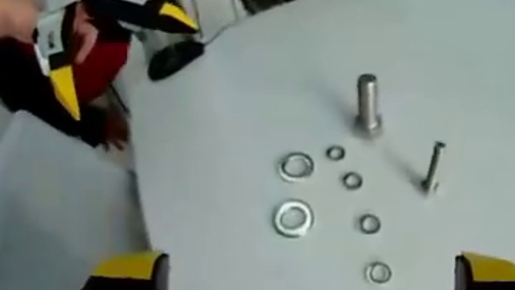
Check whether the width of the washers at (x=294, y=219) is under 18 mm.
No
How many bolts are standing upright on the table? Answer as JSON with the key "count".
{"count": 2}
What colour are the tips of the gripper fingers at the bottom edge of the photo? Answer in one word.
Yellow
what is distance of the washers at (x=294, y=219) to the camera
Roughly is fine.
About 255 mm.
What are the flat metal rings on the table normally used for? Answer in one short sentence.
They are washers, used to spread the load under a bolt head or nut.
